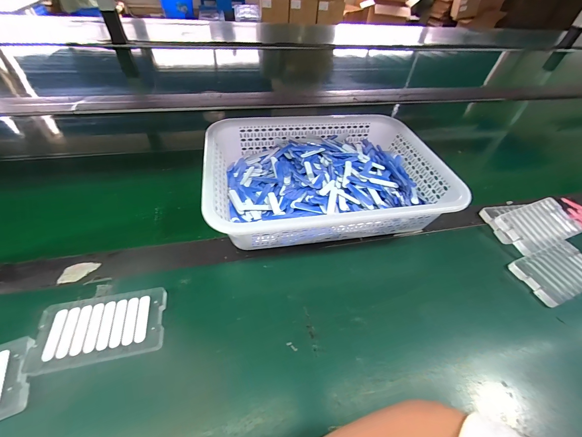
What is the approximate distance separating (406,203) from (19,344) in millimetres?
491

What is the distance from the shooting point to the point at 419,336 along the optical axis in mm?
308

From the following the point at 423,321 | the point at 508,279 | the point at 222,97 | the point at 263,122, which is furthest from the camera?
the point at 222,97

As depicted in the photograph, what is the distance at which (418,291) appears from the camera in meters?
0.359

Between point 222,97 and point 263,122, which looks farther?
point 222,97

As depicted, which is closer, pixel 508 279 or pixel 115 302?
pixel 115 302

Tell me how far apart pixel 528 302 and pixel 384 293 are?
0.182 meters

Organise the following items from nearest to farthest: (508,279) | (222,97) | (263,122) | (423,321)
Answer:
(423,321), (508,279), (263,122), (222,97)

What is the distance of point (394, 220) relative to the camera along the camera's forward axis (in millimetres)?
358

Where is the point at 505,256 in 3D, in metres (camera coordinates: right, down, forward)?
(0.319, 0.056, 0.387)

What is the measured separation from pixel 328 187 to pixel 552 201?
0.351 meters

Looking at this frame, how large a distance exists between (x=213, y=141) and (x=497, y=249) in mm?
472

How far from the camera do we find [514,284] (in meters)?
0.356

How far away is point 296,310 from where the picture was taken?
316mm

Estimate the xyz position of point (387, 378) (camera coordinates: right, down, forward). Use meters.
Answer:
(0.100, 0.167, 0.271)

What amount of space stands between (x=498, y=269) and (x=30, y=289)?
0.612 metres

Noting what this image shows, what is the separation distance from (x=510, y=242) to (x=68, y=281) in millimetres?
606

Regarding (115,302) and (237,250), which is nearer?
(115,302)

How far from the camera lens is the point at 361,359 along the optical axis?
0.285m

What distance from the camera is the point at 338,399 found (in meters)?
0.260

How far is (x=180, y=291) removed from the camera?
0.323 meters

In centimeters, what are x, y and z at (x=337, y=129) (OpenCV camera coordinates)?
(9.1, -17.1, 50.3)

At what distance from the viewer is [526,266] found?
35.5 centimetres
